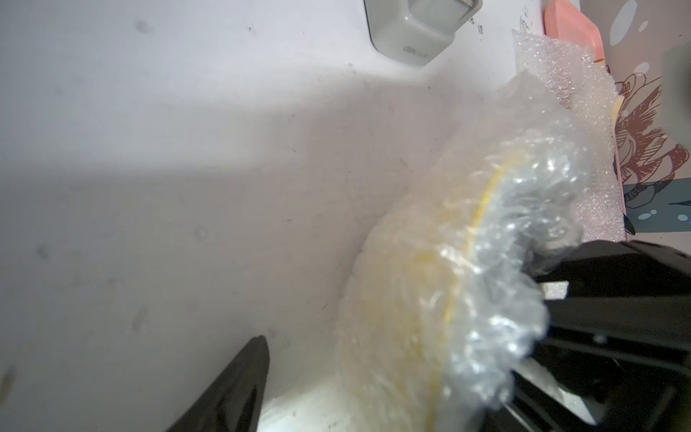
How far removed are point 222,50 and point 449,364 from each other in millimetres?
125

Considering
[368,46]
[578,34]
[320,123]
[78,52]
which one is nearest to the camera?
[78,52]

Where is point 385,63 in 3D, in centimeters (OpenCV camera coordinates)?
(2.5, -8.2, 14.4)

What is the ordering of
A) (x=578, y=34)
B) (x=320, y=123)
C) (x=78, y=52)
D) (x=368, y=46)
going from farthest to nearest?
(x=578, y=34)
(x=368, y=46)
(x=320, y=123)
(x=78, y=52)

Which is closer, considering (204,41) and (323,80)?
(204,41)

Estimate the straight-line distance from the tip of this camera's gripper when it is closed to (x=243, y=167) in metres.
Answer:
0.078

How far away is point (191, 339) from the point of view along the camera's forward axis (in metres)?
0.084

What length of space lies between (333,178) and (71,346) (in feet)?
0.331

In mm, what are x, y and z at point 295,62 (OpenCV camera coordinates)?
(-22, -63, 110)

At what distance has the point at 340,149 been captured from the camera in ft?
0.397

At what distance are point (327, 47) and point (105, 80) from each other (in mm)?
89

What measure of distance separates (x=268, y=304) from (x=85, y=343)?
53 mm

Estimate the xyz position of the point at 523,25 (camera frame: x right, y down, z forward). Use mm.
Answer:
(208, -202, 280)

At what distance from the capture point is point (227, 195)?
92 mm

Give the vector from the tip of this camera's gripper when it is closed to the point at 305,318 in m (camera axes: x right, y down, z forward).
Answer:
(-0.018, -0.006, 0.012)

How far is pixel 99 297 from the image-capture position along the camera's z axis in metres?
0.072

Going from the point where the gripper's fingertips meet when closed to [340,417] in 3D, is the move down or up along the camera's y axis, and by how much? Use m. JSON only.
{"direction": "down", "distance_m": 0.041}

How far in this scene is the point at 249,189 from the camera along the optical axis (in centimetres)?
9.7

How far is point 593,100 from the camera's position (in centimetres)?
31.2

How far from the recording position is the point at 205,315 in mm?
86

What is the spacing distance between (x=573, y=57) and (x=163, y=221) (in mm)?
424

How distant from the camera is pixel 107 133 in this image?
74 millimetres

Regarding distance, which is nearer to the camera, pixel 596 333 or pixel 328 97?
pixel 596 333

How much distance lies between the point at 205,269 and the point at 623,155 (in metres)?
0.705

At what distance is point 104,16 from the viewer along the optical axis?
7.5 centimetres

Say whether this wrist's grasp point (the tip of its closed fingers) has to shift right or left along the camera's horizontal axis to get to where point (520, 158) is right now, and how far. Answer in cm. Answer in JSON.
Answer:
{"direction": "right", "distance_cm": 5.6}

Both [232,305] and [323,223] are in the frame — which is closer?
[232,305]
